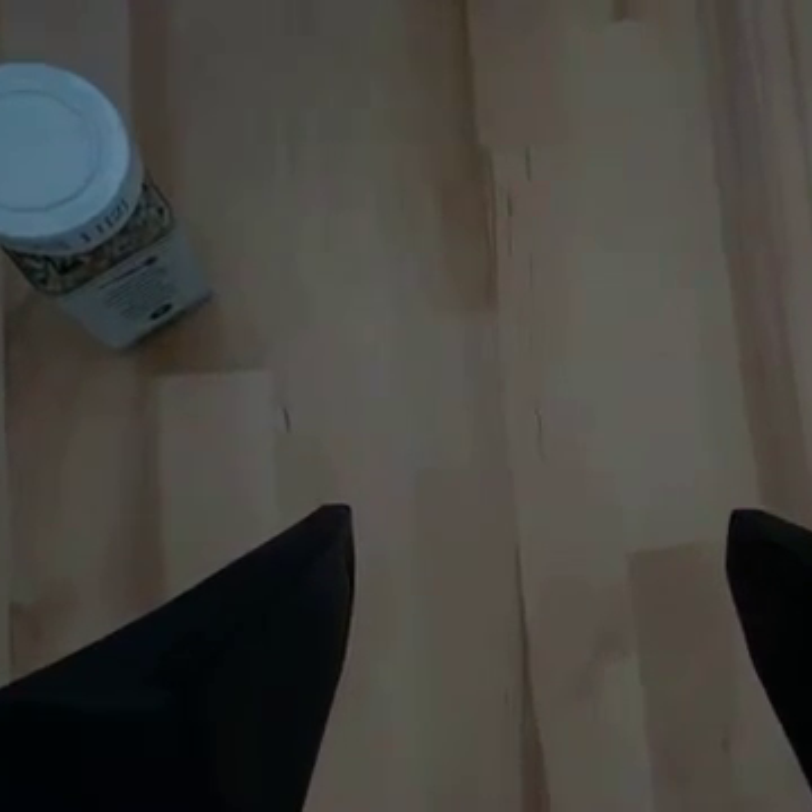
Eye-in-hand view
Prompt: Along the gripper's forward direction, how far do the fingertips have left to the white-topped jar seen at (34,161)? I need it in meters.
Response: 0.086

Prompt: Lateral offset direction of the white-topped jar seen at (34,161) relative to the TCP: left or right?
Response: left

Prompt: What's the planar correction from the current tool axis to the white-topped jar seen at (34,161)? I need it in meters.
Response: 0.116 to the left, then 0.050 up

